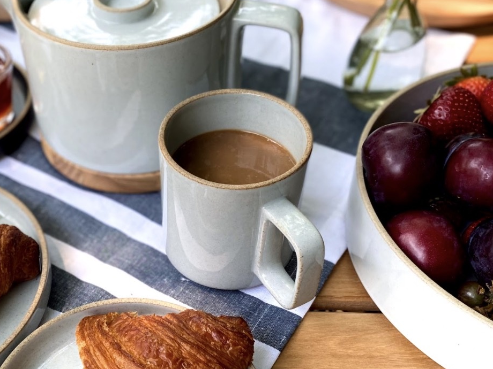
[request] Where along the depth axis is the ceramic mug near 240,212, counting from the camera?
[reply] Approximately 48 centimetres
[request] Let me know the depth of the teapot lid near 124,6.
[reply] Approximately 54 centimetres
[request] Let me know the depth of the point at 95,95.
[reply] Approximately 53 centimetres
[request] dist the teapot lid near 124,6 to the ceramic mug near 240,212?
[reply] Approximately 15 centimetres
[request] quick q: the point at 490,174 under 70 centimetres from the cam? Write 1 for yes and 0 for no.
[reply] 1
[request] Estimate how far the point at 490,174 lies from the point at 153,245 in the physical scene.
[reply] Approximately 20 centimetres
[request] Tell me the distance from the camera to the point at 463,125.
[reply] Approximately 52 centimetres
